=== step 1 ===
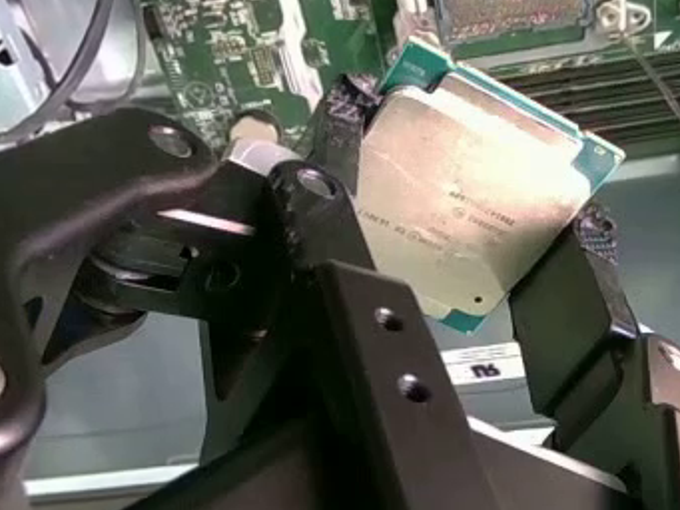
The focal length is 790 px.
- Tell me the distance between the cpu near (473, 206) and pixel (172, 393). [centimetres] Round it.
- ~16cm
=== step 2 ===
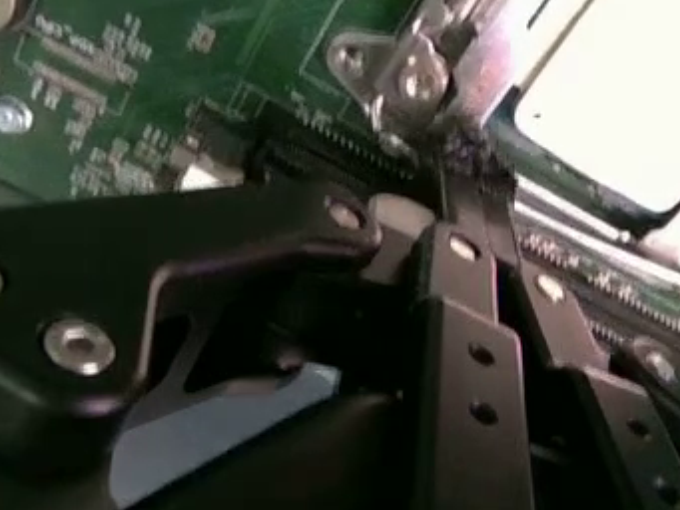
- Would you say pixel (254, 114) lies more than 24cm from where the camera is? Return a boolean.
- false
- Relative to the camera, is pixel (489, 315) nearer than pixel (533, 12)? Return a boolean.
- true
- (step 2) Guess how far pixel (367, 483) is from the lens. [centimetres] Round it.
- ~8cm
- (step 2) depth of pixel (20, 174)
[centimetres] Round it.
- ~17cm
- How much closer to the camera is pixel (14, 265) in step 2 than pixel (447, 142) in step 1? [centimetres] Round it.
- 6cm
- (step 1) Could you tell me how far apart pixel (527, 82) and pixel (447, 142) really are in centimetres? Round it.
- ~18cm
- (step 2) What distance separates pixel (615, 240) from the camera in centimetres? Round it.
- ~16cm
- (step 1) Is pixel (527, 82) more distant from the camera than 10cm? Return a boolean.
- true
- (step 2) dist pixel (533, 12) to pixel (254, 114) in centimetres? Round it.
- ~6cm
